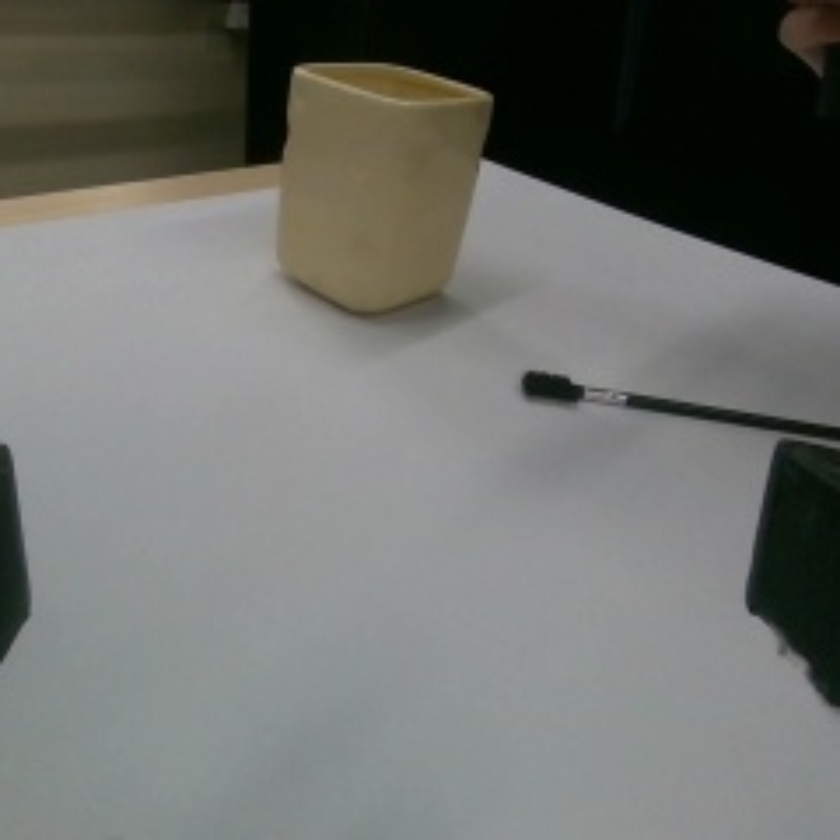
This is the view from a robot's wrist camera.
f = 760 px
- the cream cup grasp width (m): 0.098
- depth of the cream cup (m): 0.359
